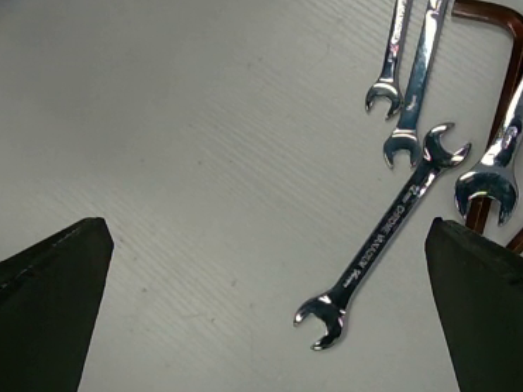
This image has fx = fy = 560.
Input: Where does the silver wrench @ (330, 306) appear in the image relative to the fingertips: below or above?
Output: below
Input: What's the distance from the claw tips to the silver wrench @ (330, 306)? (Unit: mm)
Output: ~186 mm
